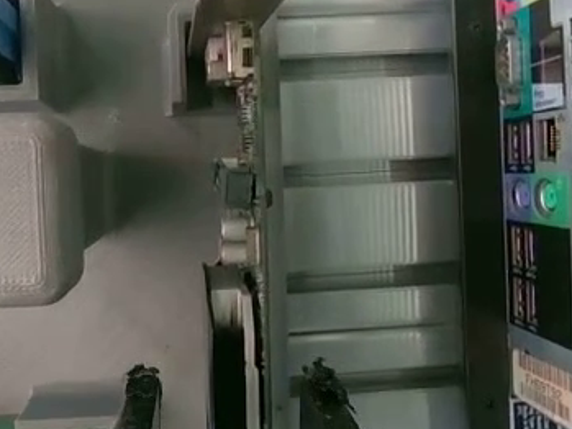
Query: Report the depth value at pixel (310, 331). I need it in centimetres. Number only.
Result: 24.7
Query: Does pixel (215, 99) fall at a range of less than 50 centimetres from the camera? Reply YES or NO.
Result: YES
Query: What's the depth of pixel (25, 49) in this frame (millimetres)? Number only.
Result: 182
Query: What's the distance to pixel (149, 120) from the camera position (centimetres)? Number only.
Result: 22.8
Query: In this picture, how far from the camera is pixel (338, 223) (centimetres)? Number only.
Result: 24.6
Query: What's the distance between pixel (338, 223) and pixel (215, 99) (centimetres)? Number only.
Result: 6.8
